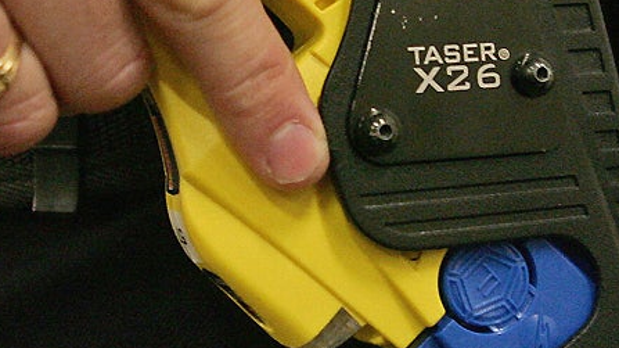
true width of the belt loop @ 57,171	1.1 cm
